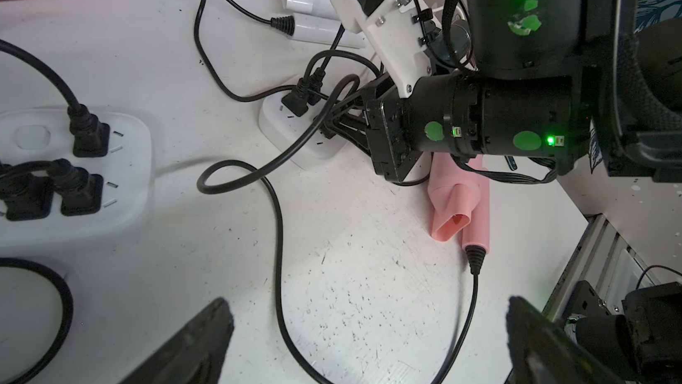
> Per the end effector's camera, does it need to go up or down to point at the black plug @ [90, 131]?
up
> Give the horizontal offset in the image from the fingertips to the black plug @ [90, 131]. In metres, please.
left: 0.193 m
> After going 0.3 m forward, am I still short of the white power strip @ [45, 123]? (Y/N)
N
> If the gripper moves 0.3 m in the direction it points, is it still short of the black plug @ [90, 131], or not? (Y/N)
N
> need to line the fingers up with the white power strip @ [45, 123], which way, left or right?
left
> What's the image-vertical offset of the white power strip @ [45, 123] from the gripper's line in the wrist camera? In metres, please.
up: 0.013 m
